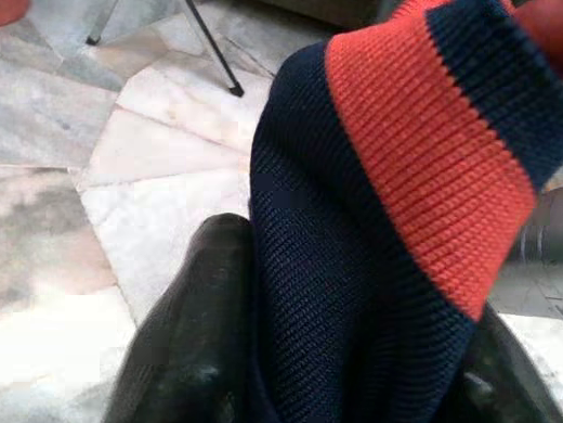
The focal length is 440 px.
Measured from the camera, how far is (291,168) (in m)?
0.069

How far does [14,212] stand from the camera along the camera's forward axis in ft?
2.802

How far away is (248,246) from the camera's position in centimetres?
7.5

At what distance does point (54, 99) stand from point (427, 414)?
3.715ft

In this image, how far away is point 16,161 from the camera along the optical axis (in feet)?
2.991

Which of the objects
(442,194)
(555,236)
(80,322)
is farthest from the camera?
(80,322)

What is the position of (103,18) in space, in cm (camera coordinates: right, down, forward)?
(-43.4, -46.8, 104.7)

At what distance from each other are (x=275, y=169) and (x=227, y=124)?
998 mm

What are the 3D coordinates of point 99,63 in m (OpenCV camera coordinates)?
(-0.457, -0.371, 1.081)

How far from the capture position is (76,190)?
89.6 centimetres

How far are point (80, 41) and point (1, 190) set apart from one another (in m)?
0.461

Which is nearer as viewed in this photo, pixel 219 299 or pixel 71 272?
pixel 219 299

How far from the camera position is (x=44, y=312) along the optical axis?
0.767 metres

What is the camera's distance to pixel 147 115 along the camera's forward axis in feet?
3.338

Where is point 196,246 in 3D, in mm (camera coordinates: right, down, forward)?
(-15, 6, 77)

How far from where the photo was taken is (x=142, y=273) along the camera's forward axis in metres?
0.828

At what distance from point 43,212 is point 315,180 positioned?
3.053 ft

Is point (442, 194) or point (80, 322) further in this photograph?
point (80, 322)

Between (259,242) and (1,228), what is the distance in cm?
93.5

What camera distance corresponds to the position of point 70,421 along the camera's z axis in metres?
0.689

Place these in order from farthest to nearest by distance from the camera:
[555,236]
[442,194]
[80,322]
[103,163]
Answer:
1. [103,163]
2. [80,322]
3. [555,236]
4. [442,194]

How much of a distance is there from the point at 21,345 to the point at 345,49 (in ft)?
2.783

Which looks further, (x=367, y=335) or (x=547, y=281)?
(x=547, y=281)
